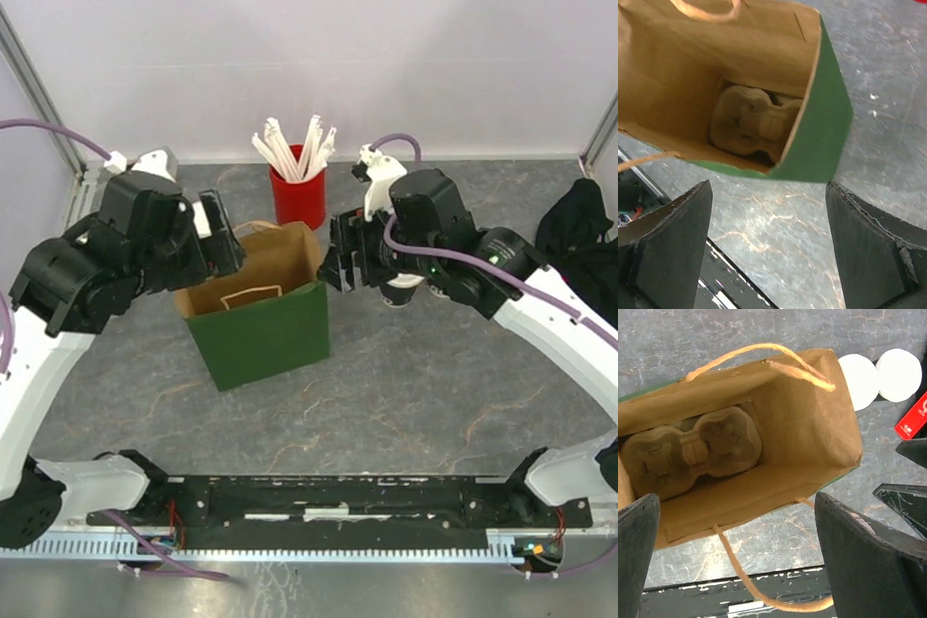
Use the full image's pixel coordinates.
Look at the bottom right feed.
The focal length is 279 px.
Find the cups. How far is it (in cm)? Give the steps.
Pixel: (858, 381)
Edge pixels: (854, 354), (870, 404)
Size in the image = √((870 − 854)² + (404 − 354)²) = 52 px
Physical size ≈ 8.4 cm
Depth = focal length × physical size ÷ size in the image = 279 × 8.4 ÷ 52 = 45.1 cm
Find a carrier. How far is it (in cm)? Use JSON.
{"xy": [690, 454], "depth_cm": 42.7}
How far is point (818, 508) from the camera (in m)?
0.141
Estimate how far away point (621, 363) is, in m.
0.431
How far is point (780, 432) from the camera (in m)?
0.380
